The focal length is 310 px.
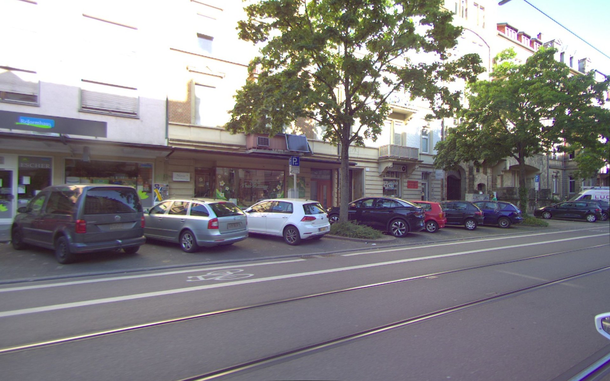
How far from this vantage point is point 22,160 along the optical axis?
502 inches

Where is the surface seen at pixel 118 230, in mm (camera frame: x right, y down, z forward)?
(-4632, 883, 7681)

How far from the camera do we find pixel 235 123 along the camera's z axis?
10.9 m

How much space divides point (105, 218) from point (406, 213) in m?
10.3

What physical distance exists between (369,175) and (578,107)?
477 inches

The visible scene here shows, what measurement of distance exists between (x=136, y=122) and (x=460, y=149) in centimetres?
1917

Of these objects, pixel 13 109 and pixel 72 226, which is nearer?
pixel 72 226

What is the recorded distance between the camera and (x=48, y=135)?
11509 mm

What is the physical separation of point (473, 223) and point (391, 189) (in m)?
12.8

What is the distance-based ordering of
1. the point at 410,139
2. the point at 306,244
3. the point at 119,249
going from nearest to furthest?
the point at 119,249 → the point at 306,244 → the point at 410,139

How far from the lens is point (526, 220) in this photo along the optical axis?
18937 mm

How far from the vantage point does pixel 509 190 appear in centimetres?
2863

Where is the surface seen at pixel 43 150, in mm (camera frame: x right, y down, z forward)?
(-11061, -1711, 13120)

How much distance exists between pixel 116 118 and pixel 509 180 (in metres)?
34.9

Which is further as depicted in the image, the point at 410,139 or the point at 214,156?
the point at 410,139

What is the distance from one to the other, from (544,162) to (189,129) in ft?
127

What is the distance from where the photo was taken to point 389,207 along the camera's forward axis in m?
13.1

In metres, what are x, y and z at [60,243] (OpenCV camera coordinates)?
(-5.83, 1.16, 7.40)

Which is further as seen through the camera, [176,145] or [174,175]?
[174,175]

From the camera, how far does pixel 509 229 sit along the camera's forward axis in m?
15.9

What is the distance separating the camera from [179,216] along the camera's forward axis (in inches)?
355

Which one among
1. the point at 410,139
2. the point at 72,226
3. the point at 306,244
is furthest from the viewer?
the point at 410,139

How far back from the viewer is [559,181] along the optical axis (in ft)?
124
